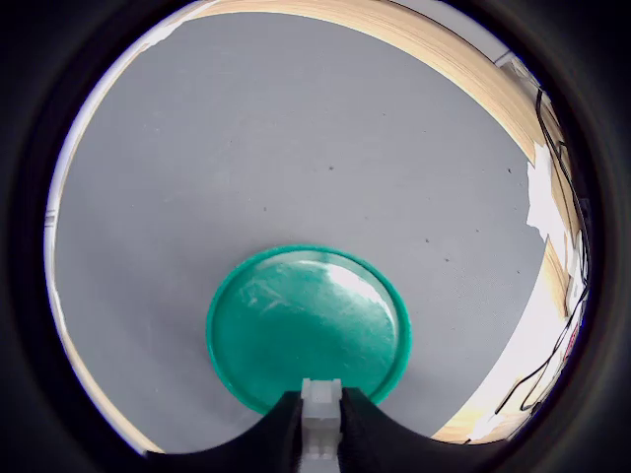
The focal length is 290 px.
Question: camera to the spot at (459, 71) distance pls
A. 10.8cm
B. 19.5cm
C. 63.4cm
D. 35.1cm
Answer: A

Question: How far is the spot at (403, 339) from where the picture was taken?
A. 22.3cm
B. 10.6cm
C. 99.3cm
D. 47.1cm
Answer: B

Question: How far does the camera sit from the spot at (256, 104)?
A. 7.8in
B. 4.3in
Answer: B

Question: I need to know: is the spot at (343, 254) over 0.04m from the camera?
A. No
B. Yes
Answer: B

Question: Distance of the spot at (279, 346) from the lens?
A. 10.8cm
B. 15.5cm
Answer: A

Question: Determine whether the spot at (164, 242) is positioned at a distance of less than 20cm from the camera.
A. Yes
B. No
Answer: A

